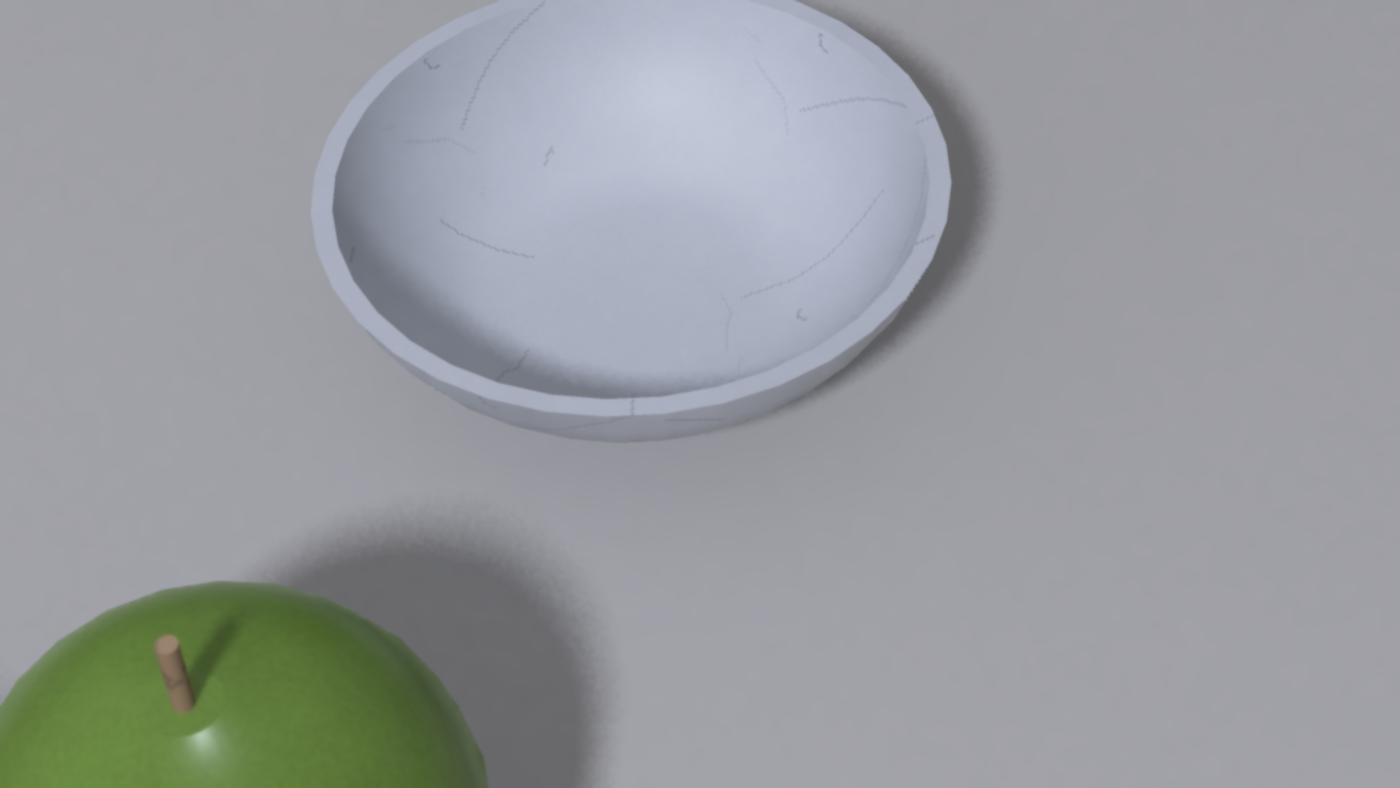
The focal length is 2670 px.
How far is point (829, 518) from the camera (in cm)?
36.5
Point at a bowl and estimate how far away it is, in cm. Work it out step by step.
Position in the image: (631, 209)
Edges: (312, 221), (946, 221)
Apparent size = 946 - 312 = 634 px
True size ≈ 8.8 cm
Distance from the camera = focal length · true size / apparent size = 2670 · 8.8 / 634 = 37.1 cm
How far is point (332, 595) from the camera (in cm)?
35.9
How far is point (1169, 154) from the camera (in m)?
0.411
